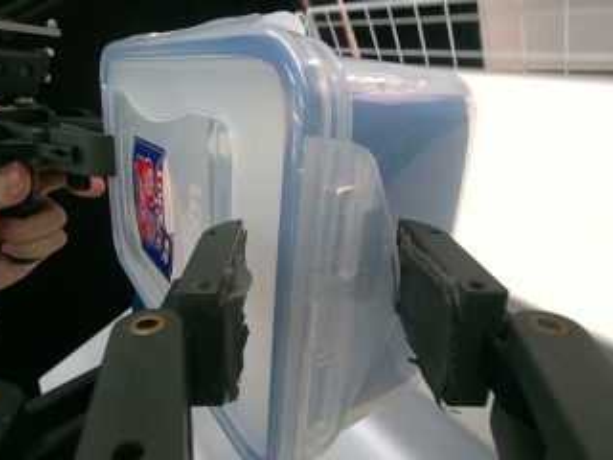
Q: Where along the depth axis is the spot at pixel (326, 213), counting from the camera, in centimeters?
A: roughly 9.2 cm
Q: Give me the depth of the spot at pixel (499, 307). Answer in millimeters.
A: roughly 76 mm
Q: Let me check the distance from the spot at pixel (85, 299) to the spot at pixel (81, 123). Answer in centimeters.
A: roughly 104.4 cm
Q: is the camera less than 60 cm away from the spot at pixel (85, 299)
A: no
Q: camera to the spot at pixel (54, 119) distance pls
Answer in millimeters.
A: roughly 278 mm
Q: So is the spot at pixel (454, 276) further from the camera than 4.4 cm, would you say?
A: yes
